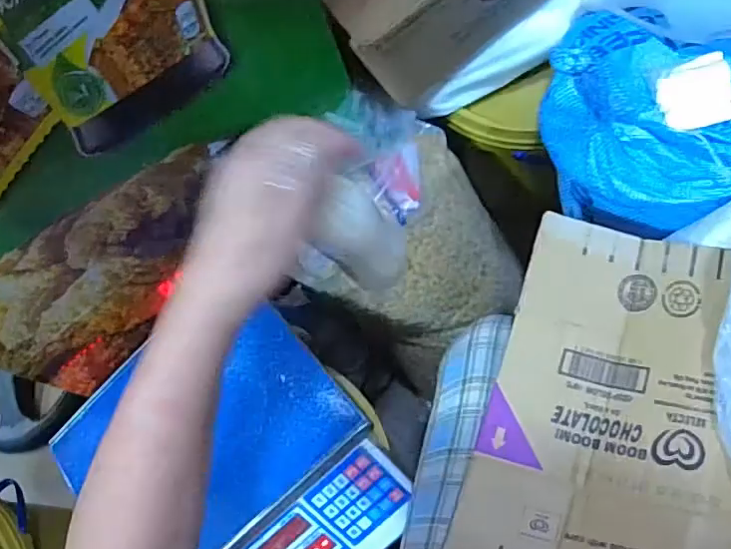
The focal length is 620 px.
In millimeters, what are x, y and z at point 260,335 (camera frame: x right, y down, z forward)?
(-103, 59, 593)

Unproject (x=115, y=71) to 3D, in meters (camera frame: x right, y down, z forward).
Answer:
(-0.184, -0.147, 0.403)

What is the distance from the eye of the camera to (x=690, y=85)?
0.52 metres

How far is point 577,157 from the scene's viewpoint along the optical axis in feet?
1.77

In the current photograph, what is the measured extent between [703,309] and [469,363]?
0.21 meters

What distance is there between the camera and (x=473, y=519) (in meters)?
0.46

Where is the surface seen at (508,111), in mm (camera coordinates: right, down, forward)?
(173, -204, 730)

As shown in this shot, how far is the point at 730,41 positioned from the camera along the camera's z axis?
1.694 ft

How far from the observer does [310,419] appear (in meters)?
0.56

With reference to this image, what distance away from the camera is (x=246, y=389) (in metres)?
0.57

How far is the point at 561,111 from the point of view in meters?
0.54

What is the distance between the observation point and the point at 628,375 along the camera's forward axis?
469 millimetres

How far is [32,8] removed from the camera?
323 mm
